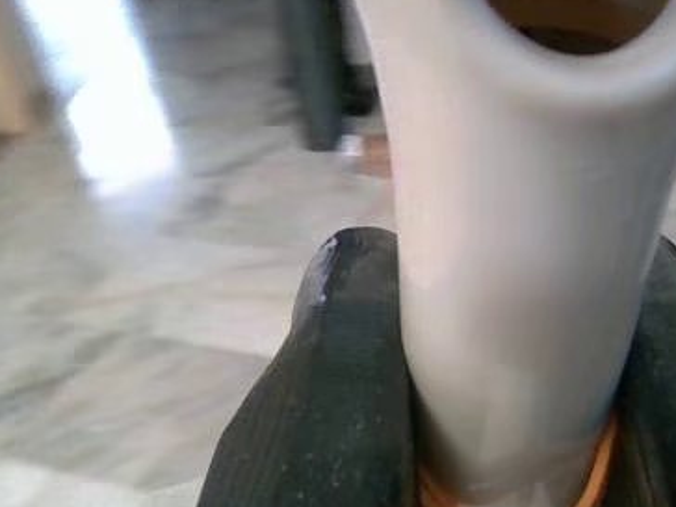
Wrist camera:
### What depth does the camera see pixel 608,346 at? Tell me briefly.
Its depth is about 6.0 centimetres.

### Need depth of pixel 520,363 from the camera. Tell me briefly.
Maybe 6.0 centimetres.

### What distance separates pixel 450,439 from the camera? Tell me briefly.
The camera is 6.8 centimetres from pixel 450,439.

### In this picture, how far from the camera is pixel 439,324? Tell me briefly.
6.1 centimetres from the camera.

